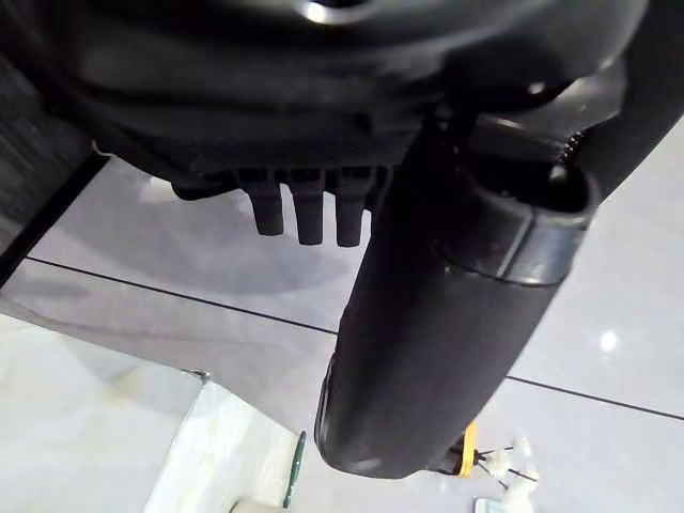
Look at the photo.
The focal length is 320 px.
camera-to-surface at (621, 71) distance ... 4.9 cm
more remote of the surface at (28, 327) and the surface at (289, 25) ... the surface at (28, 327)
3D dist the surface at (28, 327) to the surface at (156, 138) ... 14.7 cm
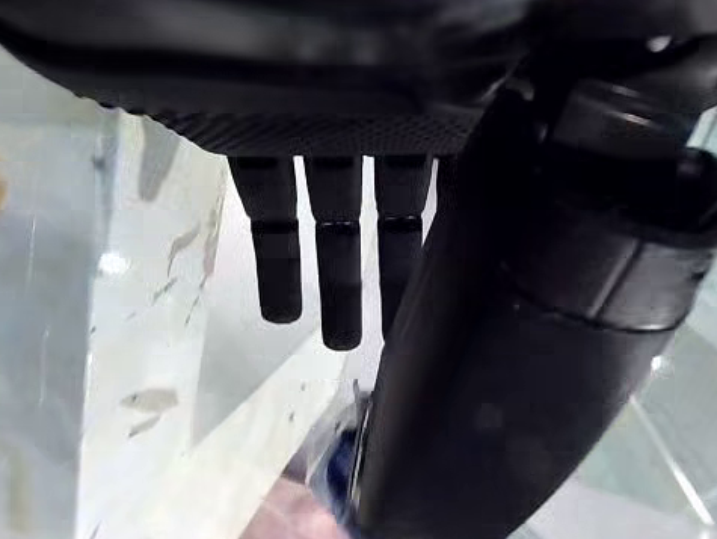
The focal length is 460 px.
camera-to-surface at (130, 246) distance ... 17.5 cm
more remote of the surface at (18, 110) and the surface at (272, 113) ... the surface at (18, 110)
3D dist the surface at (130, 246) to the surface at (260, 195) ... 6.8 cm
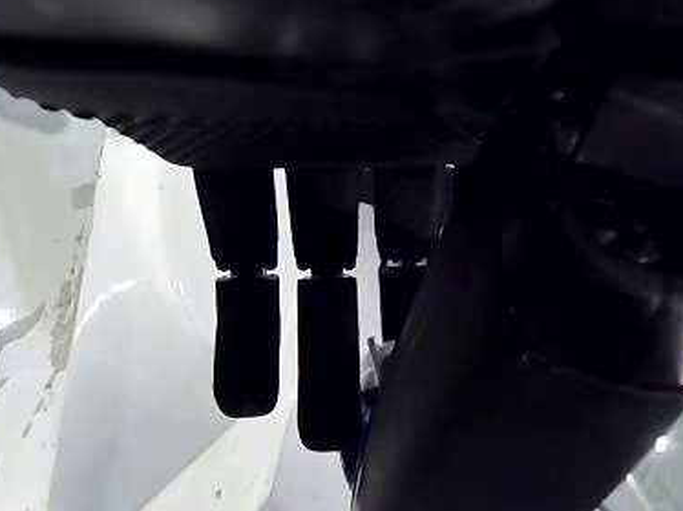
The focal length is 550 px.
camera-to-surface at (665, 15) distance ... 4.5 cm
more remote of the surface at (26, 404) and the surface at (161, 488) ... the surface at (161, 488)
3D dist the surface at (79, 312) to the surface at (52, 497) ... 7.5 cm
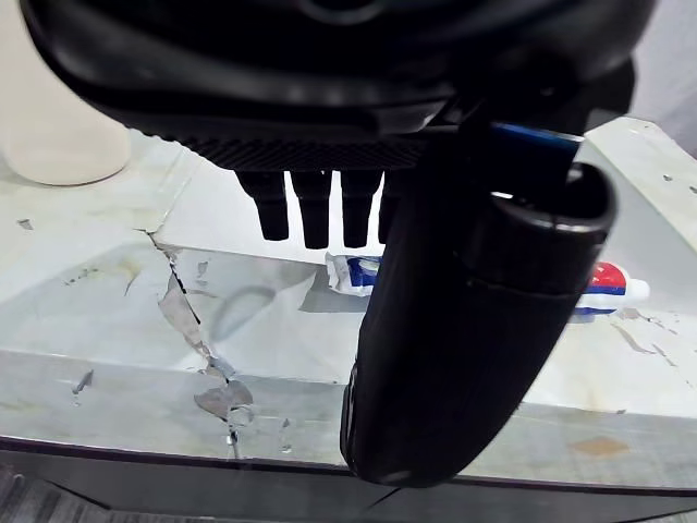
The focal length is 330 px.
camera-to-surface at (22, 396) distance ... 17.7 cm
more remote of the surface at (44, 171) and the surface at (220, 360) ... the surface at (44, 171)
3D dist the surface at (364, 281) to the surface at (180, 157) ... 20.1 cm
